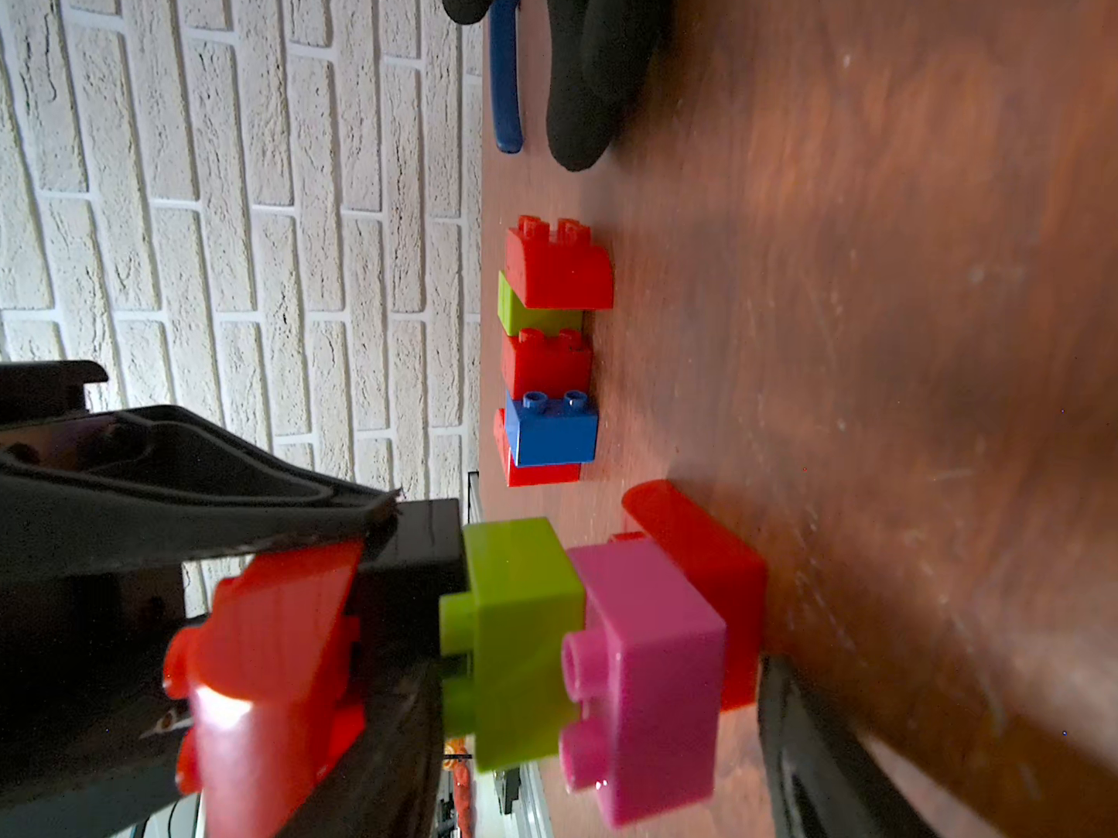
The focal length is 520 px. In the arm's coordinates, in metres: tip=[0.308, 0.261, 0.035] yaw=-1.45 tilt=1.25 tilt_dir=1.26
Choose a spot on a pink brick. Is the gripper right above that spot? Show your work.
Pink brick: at (647, 677)
Going straight down, the gripper lands at: (611, 690)
Error right in the image ≈ 0.015 m
Error up in the image ≈ 0.010 m
Image right, in the arm's axes = (cos(yaw), sin(yaw)) = (cos(-1.45), sin(-1.45)) = (0.121, -0.993)
Image up, in the arm's axes = (-sin(yaw), cos(yaw)) = (0.993, 0.121)
Move = error right * image right + error up * image up = 0.015 * (0.121, -0.993) + 0.010 * (0.993, 0.121) = (0.012, -0.014) m
New position = tip + move = (0.308, 0.261) + (0.012, -0.014) = (0.320, 0.247) m
Length of the move = sqrt(0.012^2 + (-0.014)^2) = 0.018 m
Lined up (within 0.02 m)? 0.018 < 0.02, so yes
